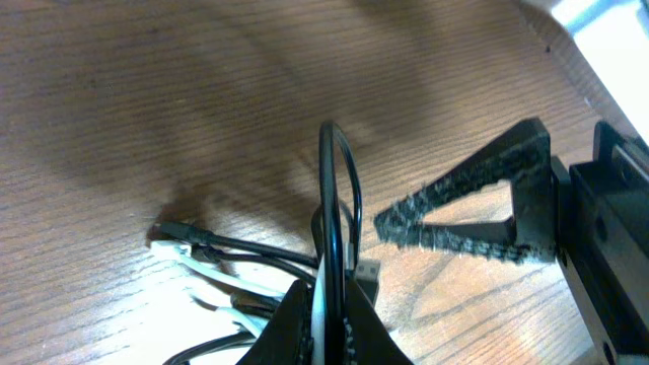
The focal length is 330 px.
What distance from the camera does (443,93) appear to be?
0.229m

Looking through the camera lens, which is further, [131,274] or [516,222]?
[131,274]

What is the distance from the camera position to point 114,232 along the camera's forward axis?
16.1cm

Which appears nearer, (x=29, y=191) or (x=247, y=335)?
(x=29, y=191)

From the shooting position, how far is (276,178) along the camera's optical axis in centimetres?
18.9

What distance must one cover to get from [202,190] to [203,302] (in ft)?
0.200

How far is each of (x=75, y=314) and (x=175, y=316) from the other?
0.045 m

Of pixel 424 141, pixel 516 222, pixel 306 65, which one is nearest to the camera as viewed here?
pixel 516 222

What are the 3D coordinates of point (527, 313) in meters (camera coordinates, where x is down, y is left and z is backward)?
(0.108, -0.166, -0.269)

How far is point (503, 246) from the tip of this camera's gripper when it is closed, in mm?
100

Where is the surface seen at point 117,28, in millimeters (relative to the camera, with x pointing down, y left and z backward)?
(-75, 101, -158)

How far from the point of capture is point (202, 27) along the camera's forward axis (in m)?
0.171

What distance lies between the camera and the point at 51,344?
0.505ft

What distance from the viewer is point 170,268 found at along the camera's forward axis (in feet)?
0.560

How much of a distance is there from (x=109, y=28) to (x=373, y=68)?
14.4 centimetres

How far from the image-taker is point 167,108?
0.548 feet

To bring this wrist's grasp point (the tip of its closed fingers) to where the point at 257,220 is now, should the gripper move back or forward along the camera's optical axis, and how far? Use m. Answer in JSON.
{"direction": "forward", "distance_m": 0.091}

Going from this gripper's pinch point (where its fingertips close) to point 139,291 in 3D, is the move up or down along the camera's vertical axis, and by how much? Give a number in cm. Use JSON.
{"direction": "down", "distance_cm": 2.1}

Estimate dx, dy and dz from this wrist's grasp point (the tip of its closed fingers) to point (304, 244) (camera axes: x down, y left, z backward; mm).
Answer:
(3, 12, -101)

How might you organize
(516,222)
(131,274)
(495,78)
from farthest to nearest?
1. (495,78)
2. (131,274)
3. (516,222)

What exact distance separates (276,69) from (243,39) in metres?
0.023

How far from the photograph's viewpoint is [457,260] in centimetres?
23.9

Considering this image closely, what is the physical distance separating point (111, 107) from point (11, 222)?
67mm

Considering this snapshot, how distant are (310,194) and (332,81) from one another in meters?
0.069

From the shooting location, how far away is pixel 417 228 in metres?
0.158

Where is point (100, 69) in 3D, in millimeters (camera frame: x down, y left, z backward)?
(-54, 108, -156)
